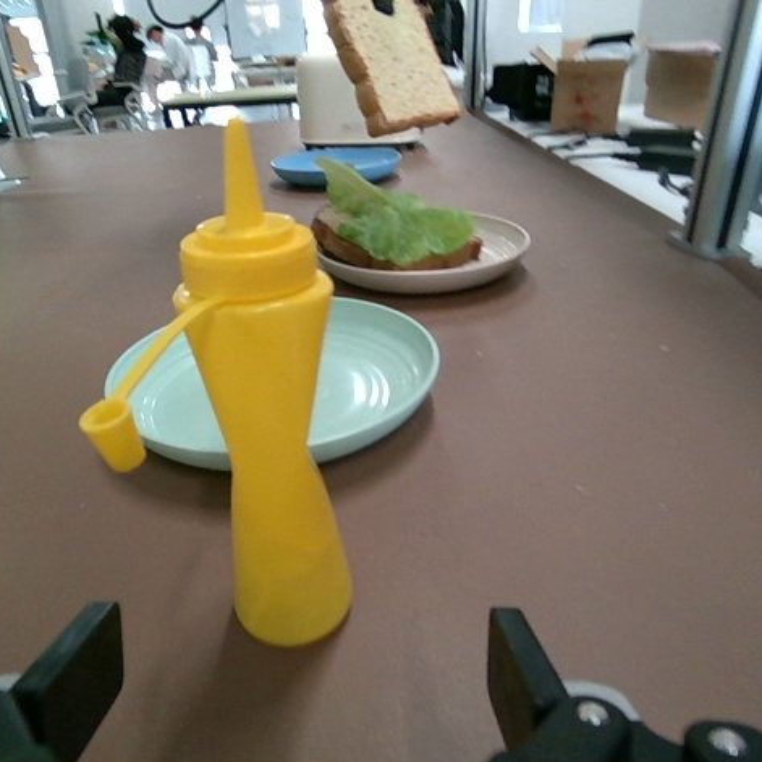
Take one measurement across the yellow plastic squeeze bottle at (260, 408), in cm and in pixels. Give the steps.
Real span ≈ 17.8 cm
Endpoints: (241, 121), (277, 644)
Apparent span = √((277 − 241)² + (644 − 121)²) = 524 px
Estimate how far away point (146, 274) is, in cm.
61.2
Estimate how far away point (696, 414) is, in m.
0.351
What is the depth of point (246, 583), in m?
0.229
